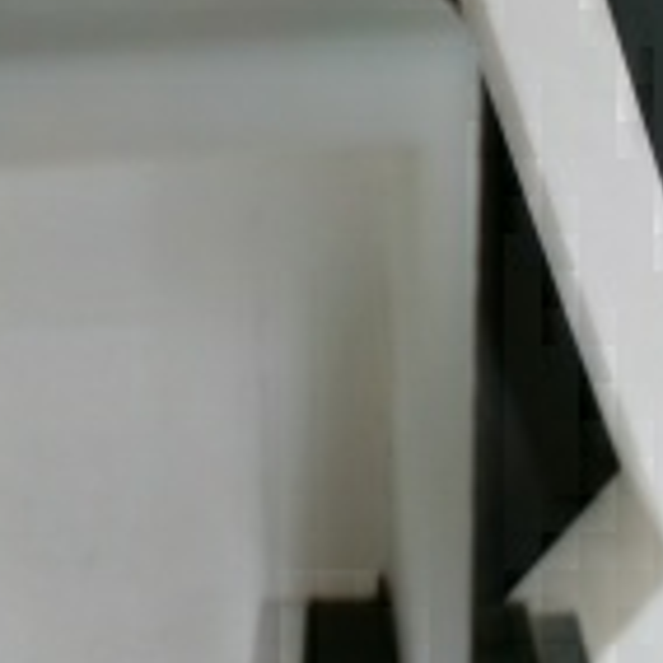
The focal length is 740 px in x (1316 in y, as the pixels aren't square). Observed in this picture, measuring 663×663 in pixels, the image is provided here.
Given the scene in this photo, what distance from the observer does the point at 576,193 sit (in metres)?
0.15

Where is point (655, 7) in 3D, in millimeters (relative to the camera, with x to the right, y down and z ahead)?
(78, -44, 172)

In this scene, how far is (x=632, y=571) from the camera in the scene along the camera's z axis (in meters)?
0.18

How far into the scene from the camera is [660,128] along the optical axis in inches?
7.01

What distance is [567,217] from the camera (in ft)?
0.50

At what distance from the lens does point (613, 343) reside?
15.7 cm

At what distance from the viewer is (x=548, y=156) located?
149 mm

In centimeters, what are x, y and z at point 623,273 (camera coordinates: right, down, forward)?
(6.2, -0.7, 15.4)

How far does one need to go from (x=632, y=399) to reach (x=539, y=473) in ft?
0.12

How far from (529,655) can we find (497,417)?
0.312 feet

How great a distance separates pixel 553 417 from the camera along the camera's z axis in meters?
0.19

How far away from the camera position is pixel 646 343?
0.516 ft

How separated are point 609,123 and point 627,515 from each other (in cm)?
6.7

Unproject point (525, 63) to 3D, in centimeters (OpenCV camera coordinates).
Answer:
(3.9, -3.0, 14.5)

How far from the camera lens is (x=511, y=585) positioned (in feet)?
0.65
